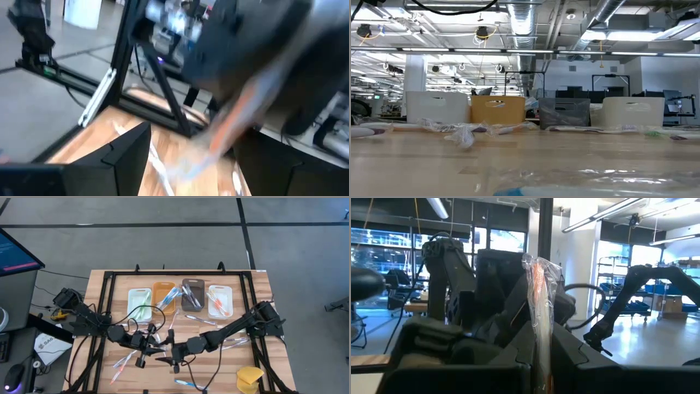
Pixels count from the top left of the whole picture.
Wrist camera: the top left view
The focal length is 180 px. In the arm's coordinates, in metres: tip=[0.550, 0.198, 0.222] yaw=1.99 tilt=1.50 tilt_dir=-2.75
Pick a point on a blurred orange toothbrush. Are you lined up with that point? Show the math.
Blurred orange toothbrush: at (232, 122)
Going straight down, the gripper lands at: (191, 128)
Error right in the image ≈ 0.006 m
Error up in the image ≈ -0.026 m, after correcting for the viewing angle (in raw pixels, the point is above the landing spot)
Image right, in the arm's axes = (cos(yaw), sin(yaw)) = (cos(1.99), sin(1.99)) = (-0.407, 0.913)
Image up, in the arm's axes = (-sin(yaw), cos(yaw)) = (-0.913, -0.407)
Move = error right × image right + error up × image up = 0.006 × (-0.407, 0.913) + (-0.026) × (-0.913, -0.407) = (0.021, 0.016) m
Target = tip + move = (0.550, 0.198) + (0.021, 0.016) = (0.571, 0.214) m
Length of the move = √(0.021² + 0.016²) = 0.026 m
Lined up (within 0.02 m)? 0.026 ≥ 0.02, so no
